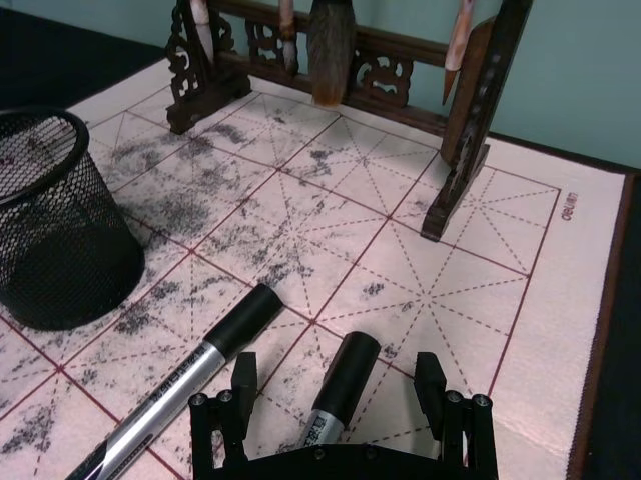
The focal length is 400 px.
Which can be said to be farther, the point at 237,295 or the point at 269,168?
the point at 269,168

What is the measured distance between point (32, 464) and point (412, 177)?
0.965 ft

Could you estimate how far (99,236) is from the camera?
21.7 centimetres

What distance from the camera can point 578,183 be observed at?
308 mm

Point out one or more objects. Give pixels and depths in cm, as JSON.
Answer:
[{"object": "pen holder", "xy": [49, 231], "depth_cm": 19.0}, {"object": "marker", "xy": [199, 368], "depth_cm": 20.0}]

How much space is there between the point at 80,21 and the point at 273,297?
58.0 centimetres

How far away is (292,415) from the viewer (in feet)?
0.646

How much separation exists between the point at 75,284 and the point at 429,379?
0.189 metres

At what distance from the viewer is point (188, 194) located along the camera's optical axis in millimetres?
310

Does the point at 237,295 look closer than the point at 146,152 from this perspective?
Yes

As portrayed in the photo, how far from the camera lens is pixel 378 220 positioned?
0.285 meters

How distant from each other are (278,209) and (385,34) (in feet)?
0.453

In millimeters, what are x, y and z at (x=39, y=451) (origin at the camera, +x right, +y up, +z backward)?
(-133, -102, -188)

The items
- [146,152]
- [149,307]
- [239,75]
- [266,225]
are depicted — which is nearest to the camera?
[149,307]

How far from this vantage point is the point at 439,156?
33.7 cm

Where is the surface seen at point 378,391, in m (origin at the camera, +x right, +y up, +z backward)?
(0.031, -0.079, -0.204)

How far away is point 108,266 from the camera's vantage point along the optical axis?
9.00 inches

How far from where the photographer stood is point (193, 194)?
31.0 cm
